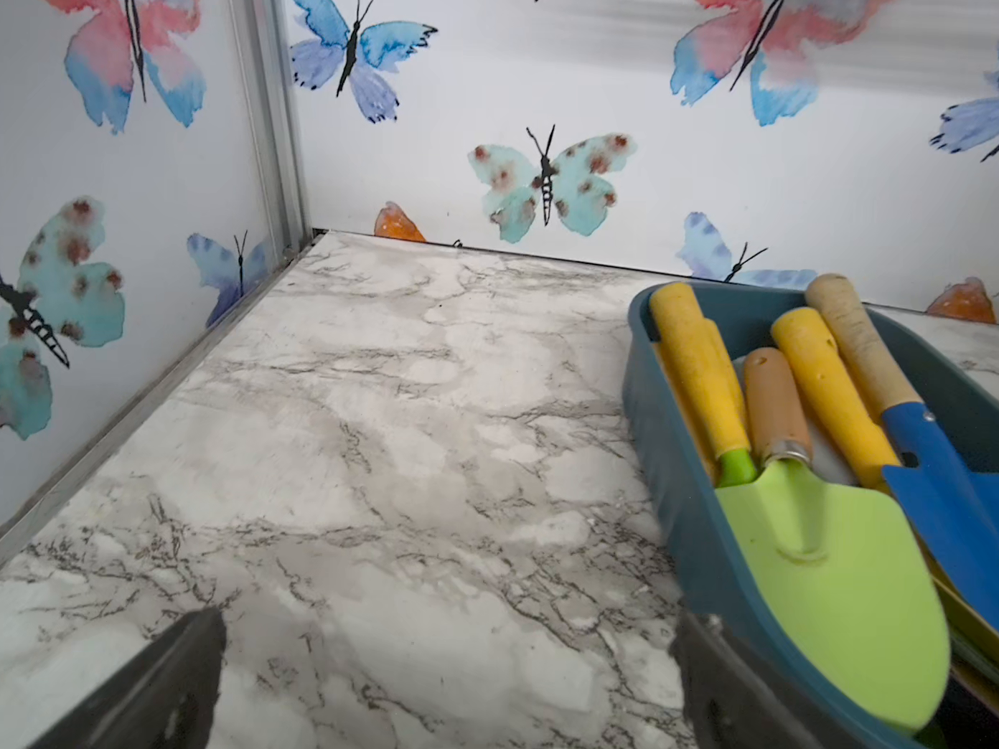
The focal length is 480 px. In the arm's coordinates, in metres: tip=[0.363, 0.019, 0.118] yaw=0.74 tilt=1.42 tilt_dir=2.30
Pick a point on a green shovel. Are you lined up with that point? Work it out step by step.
Green shovel: pixel (825, 572)
Spot straight below the gripper: below the picture
Gap right in the picture ≈ 0.143 m
Gap up in the picture ≈ 0.055 m
Picture right, in the arm's axes = (cos(yaw), sin(yaw)) = (cos(0.74), sin(0.74)) = (0.738, 0.674)
Picture up, in the arm's axes = (-sin(yaw), cos(yaw)) = (-0.674, 0.738)
Move = gap right × picture right + gap up × picture up = 0.143 × (0.738, 0.674) + 0.055 × (-0.674, 0.738) = (0.068, 0.137) m
New position = tip + move = (0.363, 0.019) + (0.068, 0.137) = (0.431, 0.156) m
Distance to move = √(0.068² + 0.137²) = 0.153 m
Lined up (within 0.02 m)? 0.153 ≥ 0.02, so no
